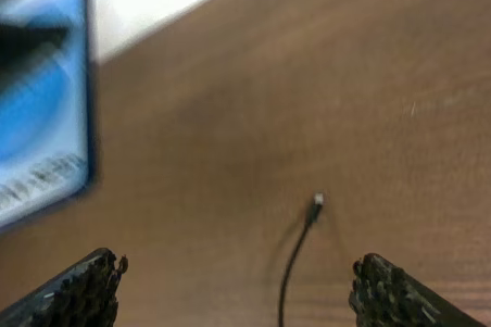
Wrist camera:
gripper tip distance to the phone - 10.3 cm.
